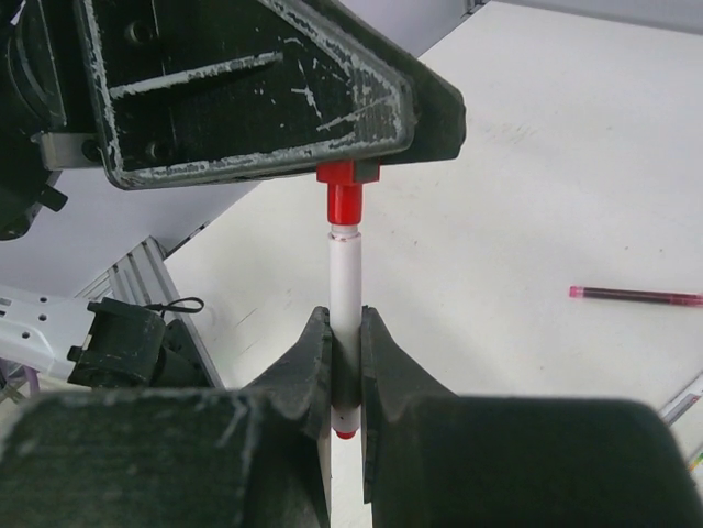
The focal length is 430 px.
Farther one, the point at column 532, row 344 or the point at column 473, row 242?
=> The point at column 473, row 242.
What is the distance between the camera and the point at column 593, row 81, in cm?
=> About 53.7 cm.
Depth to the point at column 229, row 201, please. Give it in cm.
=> About 75.3 cm.
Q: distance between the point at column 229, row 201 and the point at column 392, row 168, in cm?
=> About 32.3 cm.
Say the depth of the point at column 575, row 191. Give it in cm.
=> About 45.6 cm.
